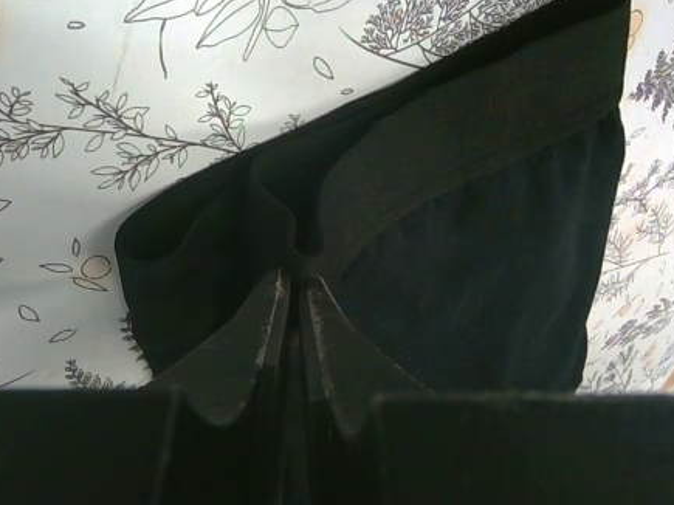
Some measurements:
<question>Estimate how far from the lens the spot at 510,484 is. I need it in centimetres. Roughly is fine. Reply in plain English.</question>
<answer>Relative to the camera, the spot at 510,484 sits at a depth of 3 cm.</answer>
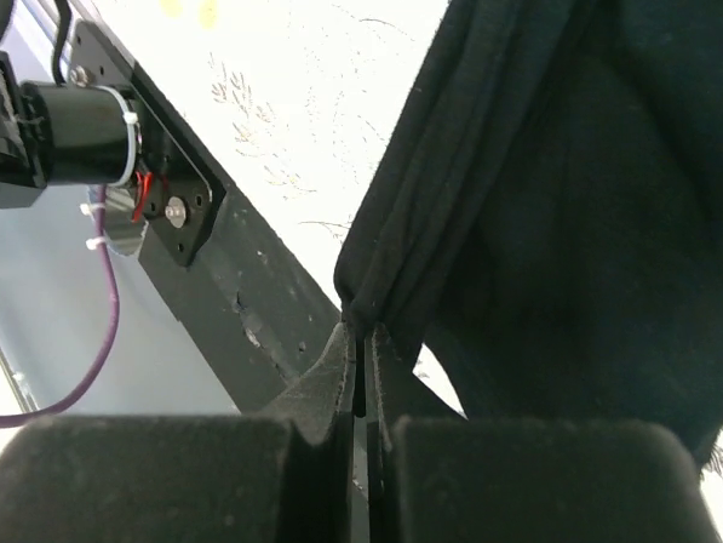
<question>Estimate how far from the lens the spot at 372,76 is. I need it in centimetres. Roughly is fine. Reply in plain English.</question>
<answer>Relative to the camera, the spot at 372,76 sits at a depth of 20 cm.</answer>
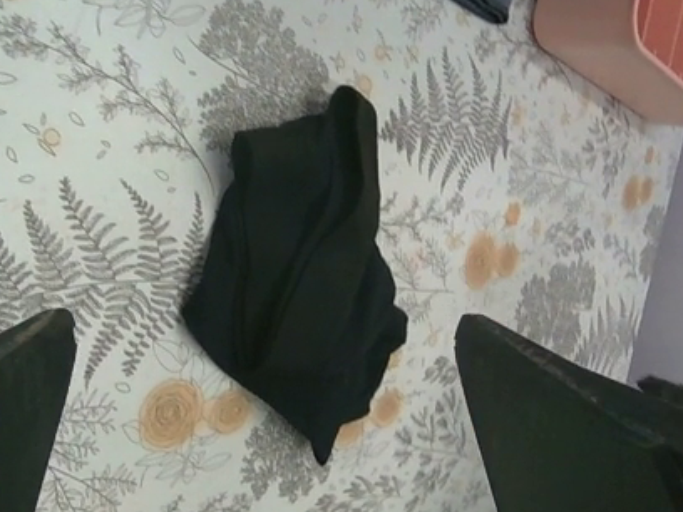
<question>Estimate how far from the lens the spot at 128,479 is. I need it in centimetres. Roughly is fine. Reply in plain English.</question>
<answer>Relative to the camera, the spot at 128,479 sits at a depth of 34 cm.</answer>
